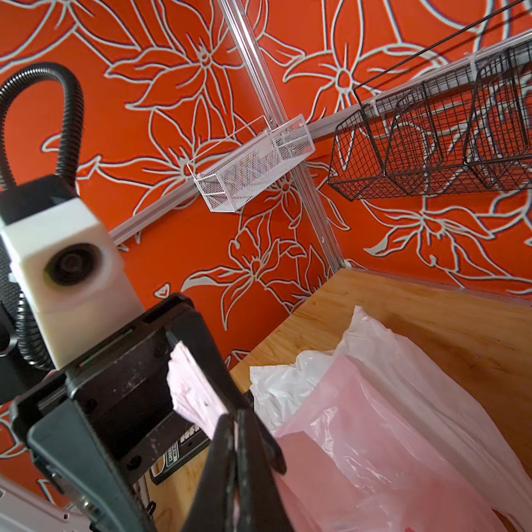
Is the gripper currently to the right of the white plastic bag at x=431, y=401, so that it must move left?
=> Nope
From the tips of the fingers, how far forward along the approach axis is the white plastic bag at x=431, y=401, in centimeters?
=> 23.4
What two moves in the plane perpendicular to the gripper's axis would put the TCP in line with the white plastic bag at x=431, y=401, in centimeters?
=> 27.3 to the right, then 26.9 down
